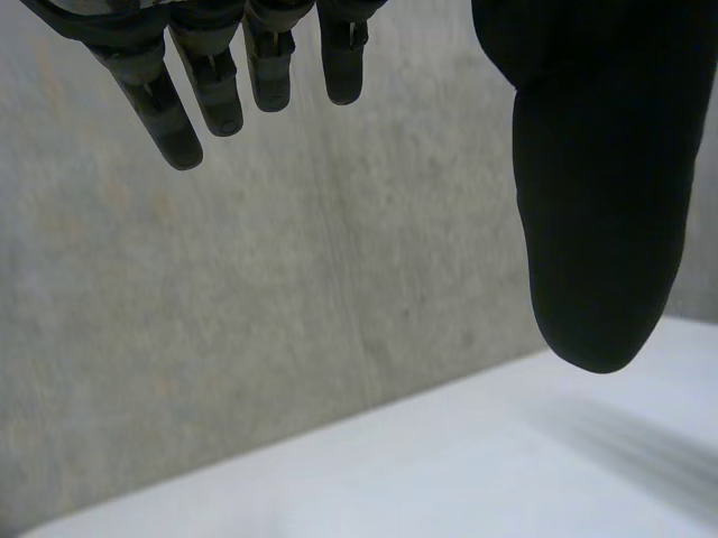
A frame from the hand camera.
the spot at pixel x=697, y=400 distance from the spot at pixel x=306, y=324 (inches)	22.5
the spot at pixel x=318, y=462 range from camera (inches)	24.9
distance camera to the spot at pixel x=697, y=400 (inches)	23.6
